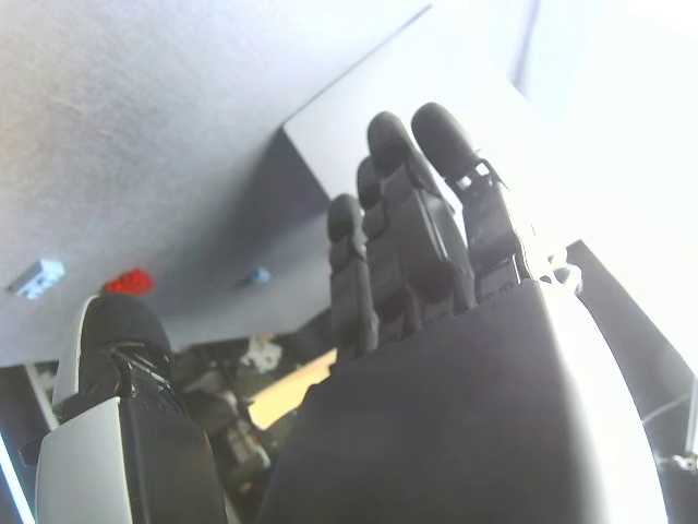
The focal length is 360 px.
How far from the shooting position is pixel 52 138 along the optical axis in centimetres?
18.3

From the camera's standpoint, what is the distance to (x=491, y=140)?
9.45 inches

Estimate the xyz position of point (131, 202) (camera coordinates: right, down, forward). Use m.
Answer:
(-0.172, -0.054, 0.254)

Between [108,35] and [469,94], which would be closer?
[108,35]

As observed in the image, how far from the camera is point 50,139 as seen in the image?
18.3cm

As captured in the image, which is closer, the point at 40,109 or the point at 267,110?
the point at 40,109

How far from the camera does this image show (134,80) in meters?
0.184

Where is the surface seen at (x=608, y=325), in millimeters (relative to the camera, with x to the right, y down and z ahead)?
(371, 74, 566)

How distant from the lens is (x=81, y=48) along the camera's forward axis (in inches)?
6.19

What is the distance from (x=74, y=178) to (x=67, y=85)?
0.209ft

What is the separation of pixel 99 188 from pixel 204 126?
7.8 cm

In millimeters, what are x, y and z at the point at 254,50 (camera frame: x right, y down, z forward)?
(-70, -134, 210)

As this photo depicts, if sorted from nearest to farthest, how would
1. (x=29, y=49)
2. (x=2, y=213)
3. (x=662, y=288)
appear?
(x=29, y=49), (x=2, y=213), (x=662, y=288)

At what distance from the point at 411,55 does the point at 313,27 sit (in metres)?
0.075

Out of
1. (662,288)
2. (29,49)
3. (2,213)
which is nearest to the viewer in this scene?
(29,49)

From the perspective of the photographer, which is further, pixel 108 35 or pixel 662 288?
pixel 662 288

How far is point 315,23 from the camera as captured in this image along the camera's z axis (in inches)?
8.57

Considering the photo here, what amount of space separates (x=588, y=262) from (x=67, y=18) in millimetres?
649

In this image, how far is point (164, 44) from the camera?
178 mm

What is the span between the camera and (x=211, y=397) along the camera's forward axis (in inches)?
99.01

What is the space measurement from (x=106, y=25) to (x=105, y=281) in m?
0.228

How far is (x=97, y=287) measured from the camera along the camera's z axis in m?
0.315
